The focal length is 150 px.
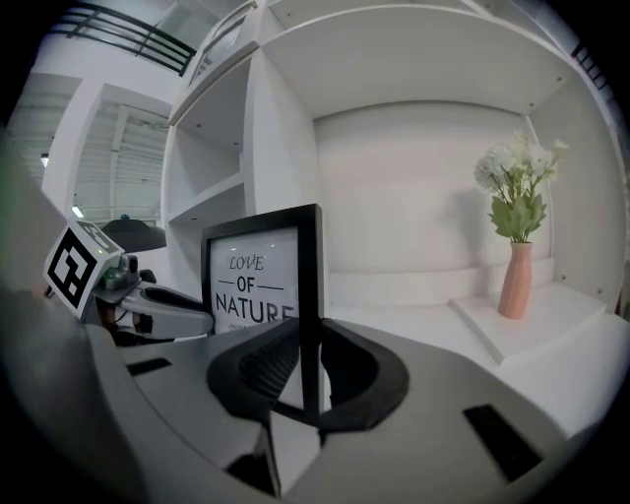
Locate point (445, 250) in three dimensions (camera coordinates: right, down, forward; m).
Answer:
(0.298, 0.002, 0.271)

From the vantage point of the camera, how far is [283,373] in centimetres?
8.2

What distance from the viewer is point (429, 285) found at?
274mm

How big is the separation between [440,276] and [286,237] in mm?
341

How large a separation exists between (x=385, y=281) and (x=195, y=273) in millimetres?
442

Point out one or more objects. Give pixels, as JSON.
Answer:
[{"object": "vase", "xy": [517, 246]}]

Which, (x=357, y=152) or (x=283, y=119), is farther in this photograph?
(x=357, y=152)

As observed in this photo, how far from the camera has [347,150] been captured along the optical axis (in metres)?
0.324

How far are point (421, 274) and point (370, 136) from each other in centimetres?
34.5

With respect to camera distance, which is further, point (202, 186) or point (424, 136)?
point (202, 186)

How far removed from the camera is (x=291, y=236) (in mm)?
111

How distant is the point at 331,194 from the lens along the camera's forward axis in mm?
357

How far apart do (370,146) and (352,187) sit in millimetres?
114

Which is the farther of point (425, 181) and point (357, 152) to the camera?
point (357, 152)

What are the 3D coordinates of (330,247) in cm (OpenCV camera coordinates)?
(4.3, -0.5, 37.5)

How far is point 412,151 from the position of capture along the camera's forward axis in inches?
10.55

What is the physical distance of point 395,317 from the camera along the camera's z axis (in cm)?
26.4

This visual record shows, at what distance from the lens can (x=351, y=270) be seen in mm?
358
